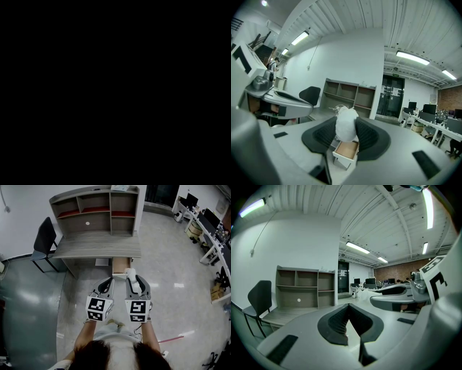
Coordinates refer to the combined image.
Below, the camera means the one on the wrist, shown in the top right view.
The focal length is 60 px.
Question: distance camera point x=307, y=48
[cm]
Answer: 182.2

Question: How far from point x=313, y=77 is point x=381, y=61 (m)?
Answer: 1.603

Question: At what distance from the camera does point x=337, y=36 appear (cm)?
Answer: 127.0

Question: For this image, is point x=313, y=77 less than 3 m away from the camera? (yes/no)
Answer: yes

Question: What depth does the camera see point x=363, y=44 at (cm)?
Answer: 96.6

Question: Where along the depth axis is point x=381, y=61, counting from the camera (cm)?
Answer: 83.3

